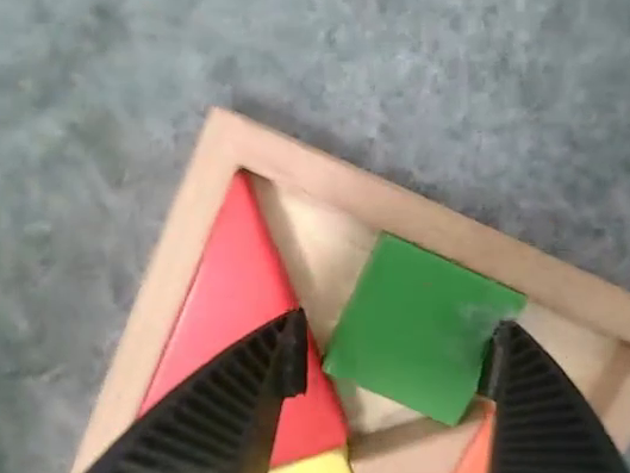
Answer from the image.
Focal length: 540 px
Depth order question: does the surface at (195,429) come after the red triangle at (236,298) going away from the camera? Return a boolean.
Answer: false
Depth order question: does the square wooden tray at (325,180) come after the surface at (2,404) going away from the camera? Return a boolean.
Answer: false
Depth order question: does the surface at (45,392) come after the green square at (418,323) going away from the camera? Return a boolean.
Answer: true
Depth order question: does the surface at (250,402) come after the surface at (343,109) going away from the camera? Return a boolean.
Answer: false
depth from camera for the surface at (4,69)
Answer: 13.3 cm
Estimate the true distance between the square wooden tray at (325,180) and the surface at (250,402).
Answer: 5.1 cm
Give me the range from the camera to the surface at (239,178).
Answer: 12.4 cm
